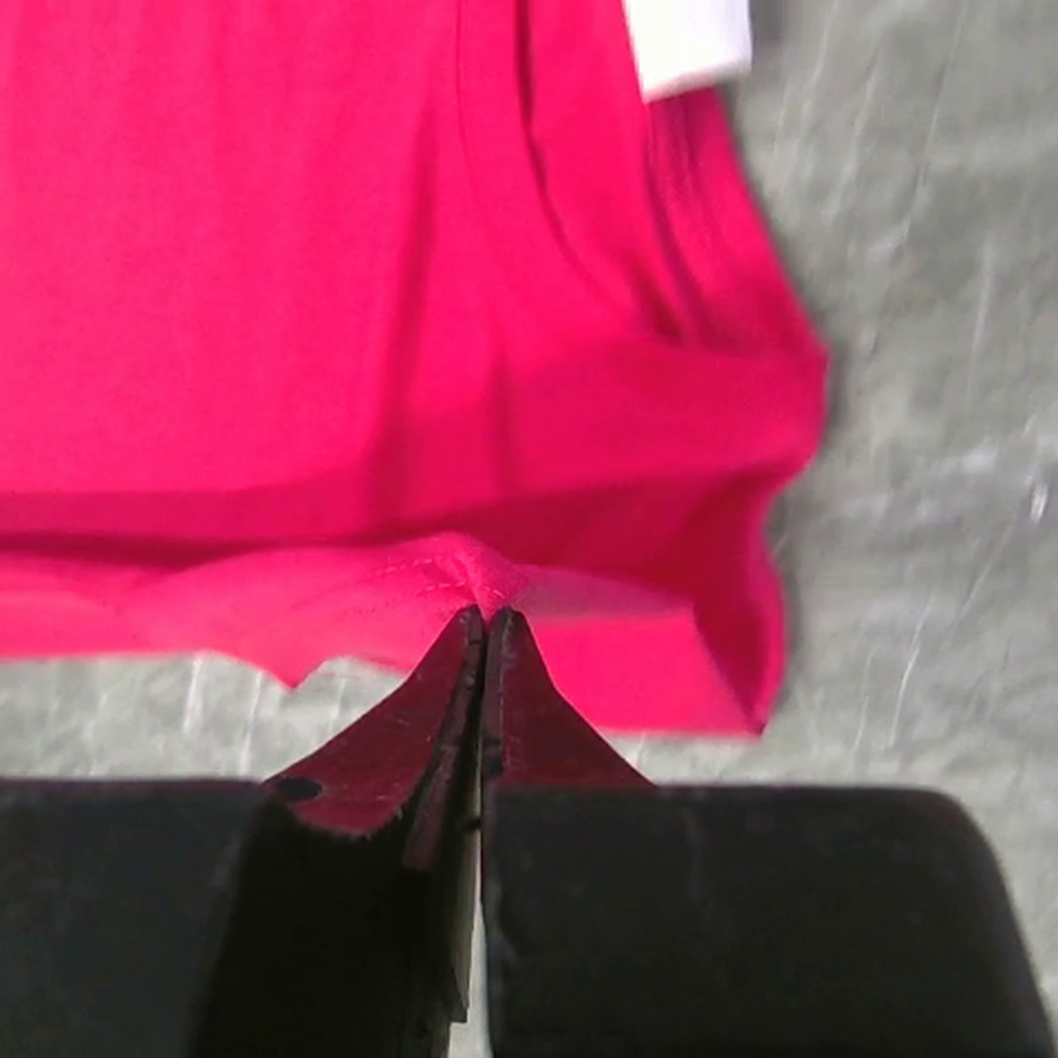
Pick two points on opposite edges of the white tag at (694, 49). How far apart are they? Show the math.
Actual size ≈ 2.9 cm
Edge pixels: (633, 49), (750, 49)
Size in the image = 750 − 633 = 117 px
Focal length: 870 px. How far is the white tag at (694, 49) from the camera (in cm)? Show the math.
Distance = focal length × actual size ÷ size in the image = 870 × 2.9 ÷ 117 = 21.6 cm
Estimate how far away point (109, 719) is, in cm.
37.8
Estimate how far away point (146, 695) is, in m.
0.37
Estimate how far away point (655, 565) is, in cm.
27.6
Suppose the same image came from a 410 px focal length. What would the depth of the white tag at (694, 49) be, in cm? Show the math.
Distance = focal length × actual size ÷ size in the image = 410 × 2.9 ÷ 117 = 10.2 cm
